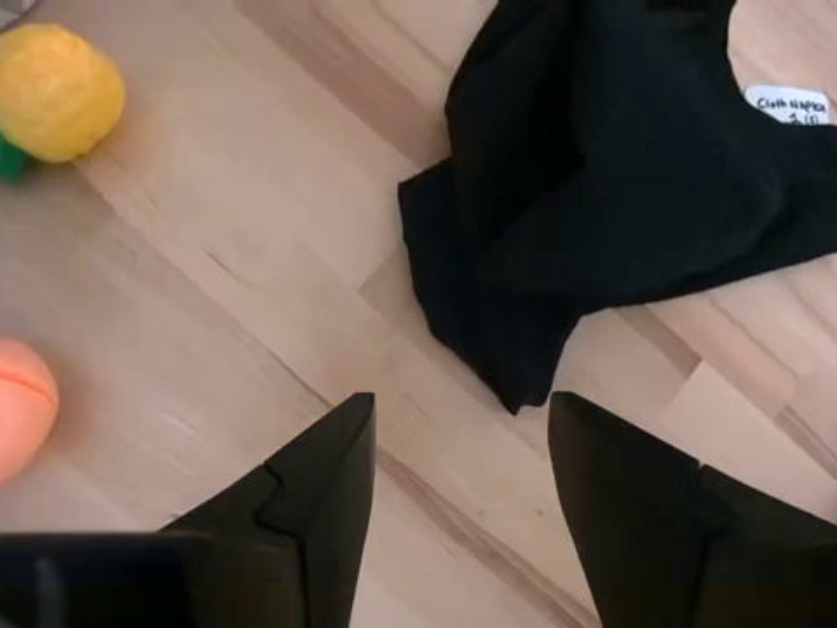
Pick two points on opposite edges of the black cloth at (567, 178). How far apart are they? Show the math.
Real size: about 18.4 cm
Endpoints: (410, 258), (740, 91)
Size in pixels = sqrt((740 - 410)^2 + (258 - 91)^2) = 370 px
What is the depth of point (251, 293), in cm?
26.0
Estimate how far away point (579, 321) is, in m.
0.279
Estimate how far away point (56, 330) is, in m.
0.248
